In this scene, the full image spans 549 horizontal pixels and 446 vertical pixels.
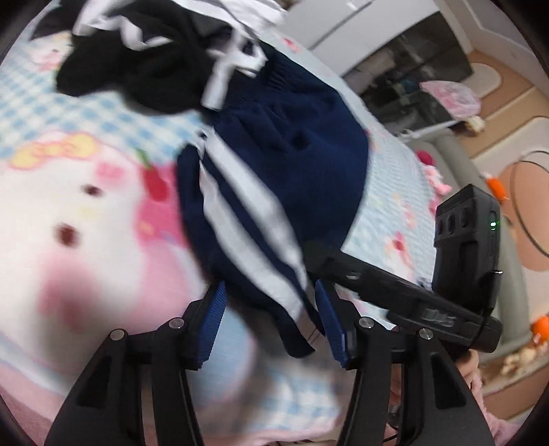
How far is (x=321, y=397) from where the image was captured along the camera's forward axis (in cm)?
14.5

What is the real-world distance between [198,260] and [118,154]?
0.089 m

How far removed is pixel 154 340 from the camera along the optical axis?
0.062 m

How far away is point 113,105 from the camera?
5.03 inches

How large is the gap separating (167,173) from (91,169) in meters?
0.063

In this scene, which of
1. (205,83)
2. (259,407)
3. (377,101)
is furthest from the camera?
(377,101)

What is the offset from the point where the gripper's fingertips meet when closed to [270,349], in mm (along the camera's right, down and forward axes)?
(1, 55, 7)

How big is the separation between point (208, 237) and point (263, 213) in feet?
0.115

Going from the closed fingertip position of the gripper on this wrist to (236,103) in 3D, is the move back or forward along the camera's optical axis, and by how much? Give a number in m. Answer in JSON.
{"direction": "forward", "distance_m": 0.057}

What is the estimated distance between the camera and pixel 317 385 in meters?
0.148

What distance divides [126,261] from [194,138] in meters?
0.139

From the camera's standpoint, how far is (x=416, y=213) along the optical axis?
2.315ft

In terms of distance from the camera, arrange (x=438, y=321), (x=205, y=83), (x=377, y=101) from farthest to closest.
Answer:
(x=377, y=101)
(x=205, y=83)
(x=438, y=321)

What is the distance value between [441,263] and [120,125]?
0.298 metres

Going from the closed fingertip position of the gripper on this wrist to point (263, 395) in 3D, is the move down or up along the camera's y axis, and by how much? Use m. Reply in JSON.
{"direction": "down", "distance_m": 0.084}

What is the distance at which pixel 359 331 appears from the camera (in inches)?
2.73

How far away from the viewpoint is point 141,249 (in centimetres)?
8.9

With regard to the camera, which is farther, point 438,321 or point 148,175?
point 148,175

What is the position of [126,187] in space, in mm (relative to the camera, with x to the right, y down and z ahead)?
(-84, -24, 103)

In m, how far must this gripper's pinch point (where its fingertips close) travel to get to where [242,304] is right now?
0.024

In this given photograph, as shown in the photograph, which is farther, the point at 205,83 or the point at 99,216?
the point at 205,83

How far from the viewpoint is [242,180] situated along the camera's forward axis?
0.398 ft

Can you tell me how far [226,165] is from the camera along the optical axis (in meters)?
0.124

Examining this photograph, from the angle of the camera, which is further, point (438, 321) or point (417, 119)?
point (417, 119)

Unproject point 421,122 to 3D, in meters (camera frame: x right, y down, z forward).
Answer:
(1.688, -1.158, 1.673)

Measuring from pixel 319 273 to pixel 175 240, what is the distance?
0.291 feet

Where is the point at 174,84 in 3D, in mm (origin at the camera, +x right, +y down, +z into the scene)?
(-92, -138, 155)
